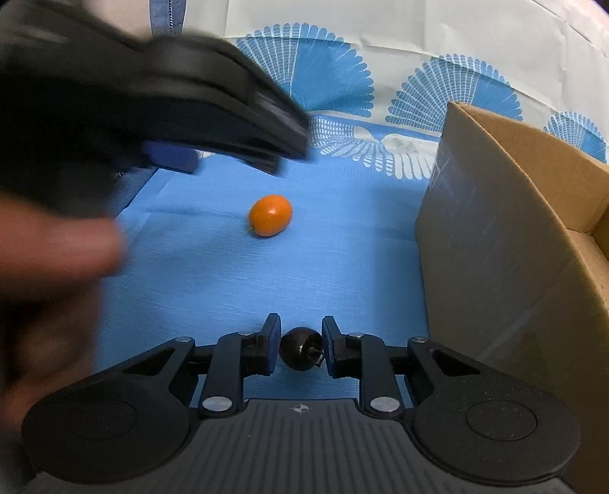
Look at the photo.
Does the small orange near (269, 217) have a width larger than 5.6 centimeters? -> no
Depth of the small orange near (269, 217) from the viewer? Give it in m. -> around 0.249 meters
